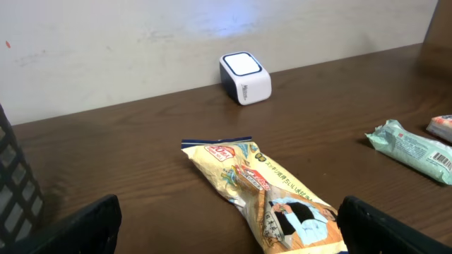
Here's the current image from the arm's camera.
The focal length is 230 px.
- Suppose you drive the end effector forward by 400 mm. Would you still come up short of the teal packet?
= no
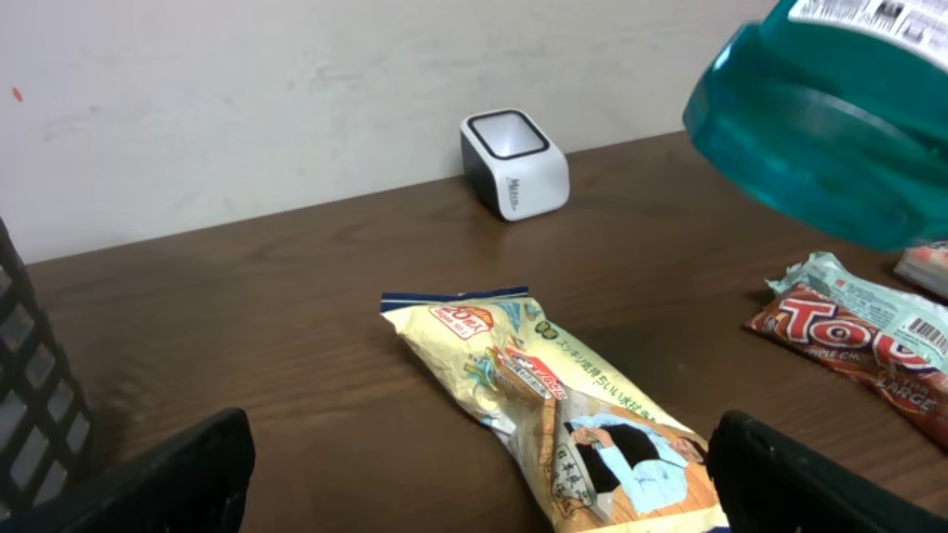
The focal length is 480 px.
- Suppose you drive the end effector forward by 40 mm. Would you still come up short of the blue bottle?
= yes
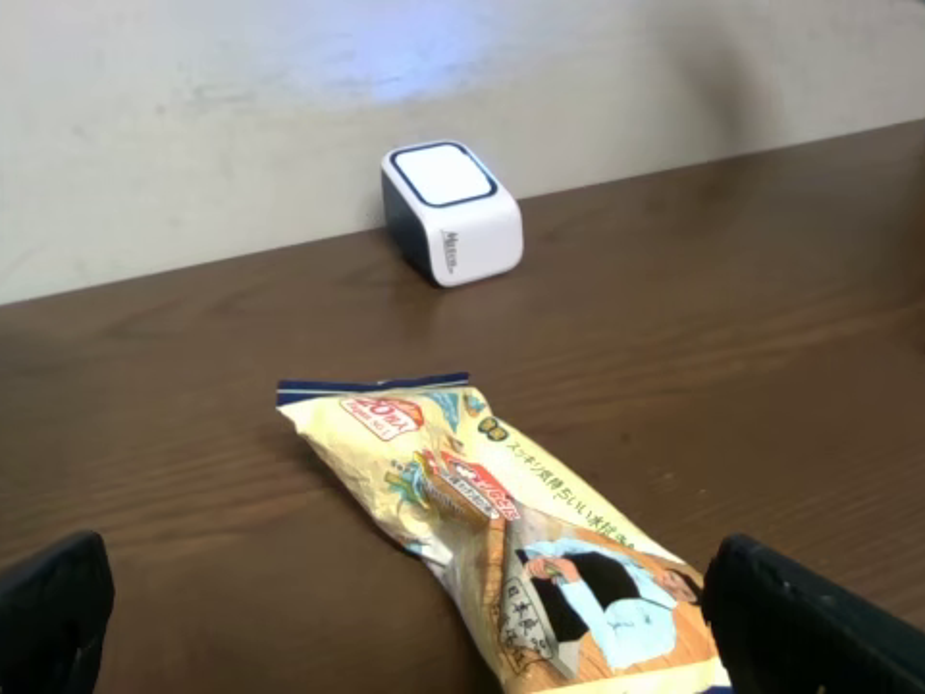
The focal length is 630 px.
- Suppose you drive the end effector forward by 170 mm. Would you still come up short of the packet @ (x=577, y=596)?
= no
